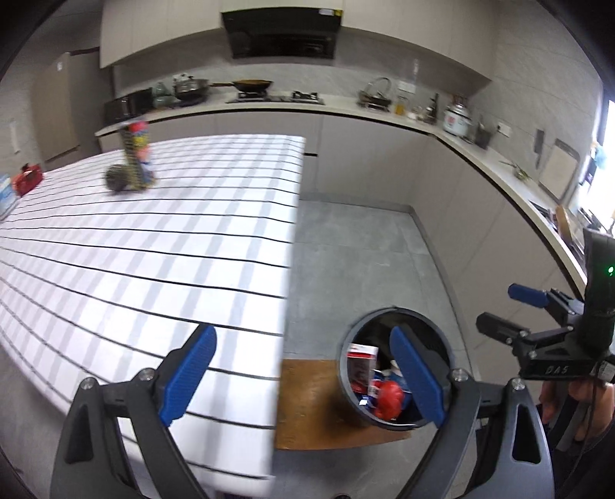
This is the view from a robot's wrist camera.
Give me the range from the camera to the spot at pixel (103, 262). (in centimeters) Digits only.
20.2
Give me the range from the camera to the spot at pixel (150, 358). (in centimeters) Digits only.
14.2
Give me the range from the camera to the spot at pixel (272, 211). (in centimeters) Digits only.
28.0
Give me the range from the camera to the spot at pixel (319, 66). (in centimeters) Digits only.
135.8
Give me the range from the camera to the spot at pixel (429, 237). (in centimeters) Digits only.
146.3
